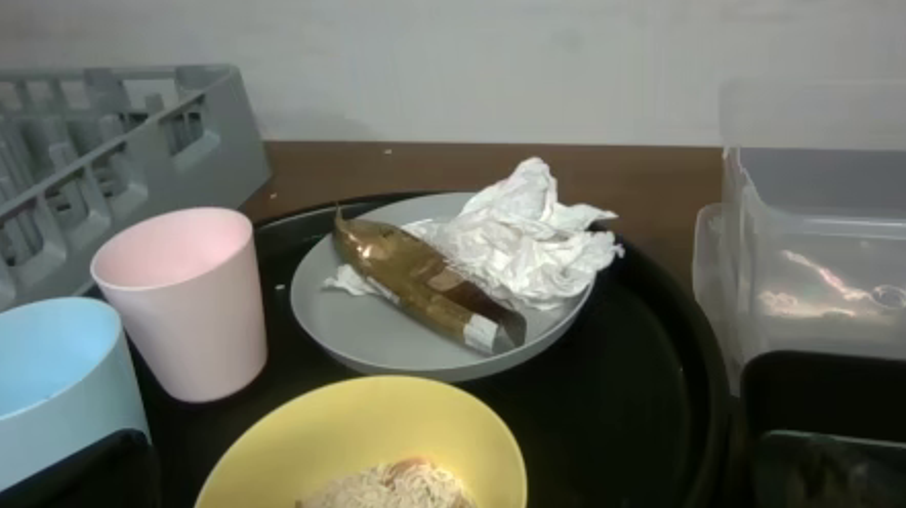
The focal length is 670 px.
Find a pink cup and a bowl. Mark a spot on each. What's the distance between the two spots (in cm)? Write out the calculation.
Pink cup: pixel (214, 324), depth: about 32.5 cm
Bowl: pixel (374, 420), depth: about 29.4 cm
Offset across the image: about 9.1 cm
Depth offset = 32.5 - 29.4 = 3.1 cm
Straight-line distance = sqrt(offset across the image^2 + depth offset^2) = sqrt(9.1^2 + 3.1^2) = 9.6 cm
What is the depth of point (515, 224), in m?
0.429
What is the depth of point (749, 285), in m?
0.309
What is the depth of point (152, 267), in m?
0.351
